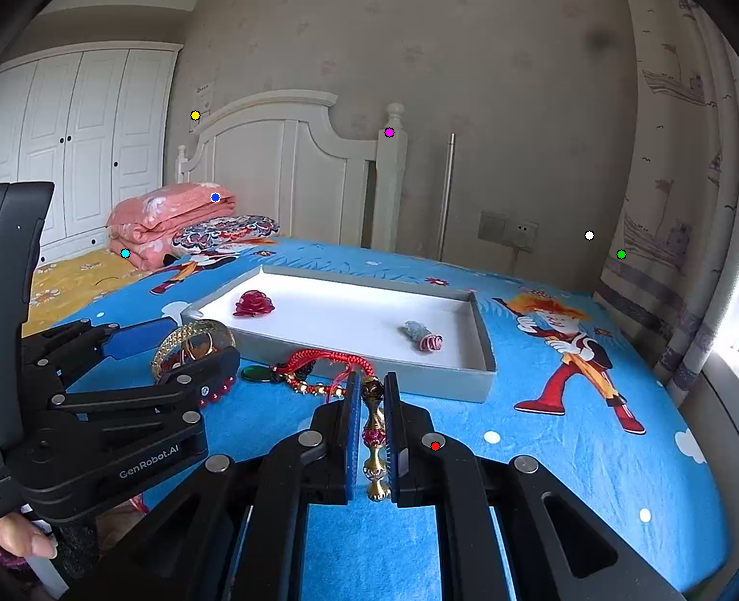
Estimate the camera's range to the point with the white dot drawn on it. Roughly 67.6 centimetres
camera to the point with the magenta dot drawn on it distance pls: Roughly 81.5 centimetres
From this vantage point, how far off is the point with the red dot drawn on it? Roughly 6.8 centimetres
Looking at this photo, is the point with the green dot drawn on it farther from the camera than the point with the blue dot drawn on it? No
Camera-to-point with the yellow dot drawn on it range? Roughly 140.2 centimetres
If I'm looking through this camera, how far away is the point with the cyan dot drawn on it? Roughly 102.5 centimetres
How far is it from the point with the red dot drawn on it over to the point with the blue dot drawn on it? Roughly 141.7 centimetres
